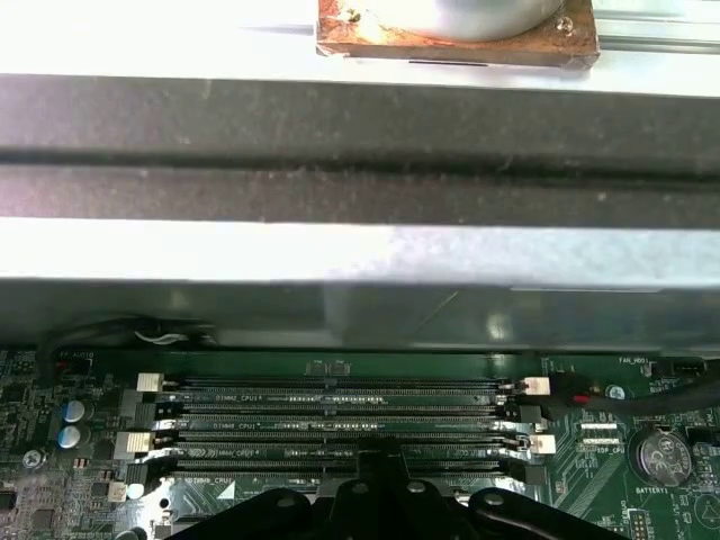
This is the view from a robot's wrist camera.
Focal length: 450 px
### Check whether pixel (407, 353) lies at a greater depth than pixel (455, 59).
No

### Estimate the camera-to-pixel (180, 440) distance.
About 6.6 inches

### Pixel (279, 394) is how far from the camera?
About 6.9 inches

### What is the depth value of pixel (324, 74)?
About 9.5 inches

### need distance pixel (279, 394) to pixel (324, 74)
About 6.7 inches

